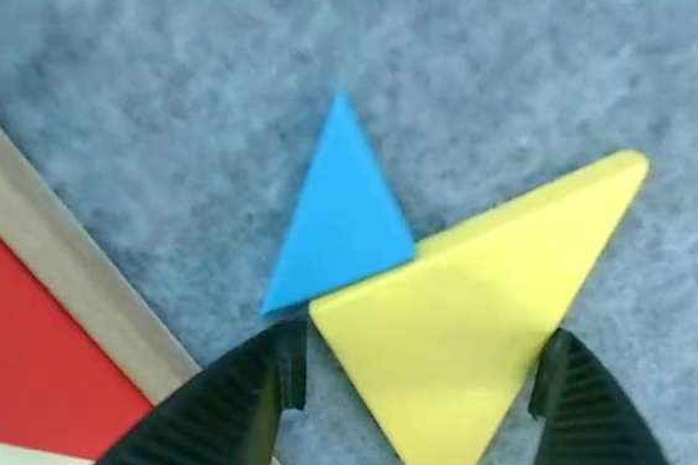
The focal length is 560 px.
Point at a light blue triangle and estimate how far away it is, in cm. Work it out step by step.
Pixel: (340, 219)
Edges: (298, 201), (413, 241)
Span in pixels = sqrt((413 - 298)**2 + (241 - 201)**2) = 122 px
True span ~ 2.3 cm
Depth = focal length * true span / span in pixels = 560 * 2.3 / 122 = 10.6 cm
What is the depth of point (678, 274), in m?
0.117
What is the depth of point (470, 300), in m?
0.108
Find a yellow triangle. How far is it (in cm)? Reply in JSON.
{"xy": [465, 330], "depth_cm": 11.1}
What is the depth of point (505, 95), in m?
0.103
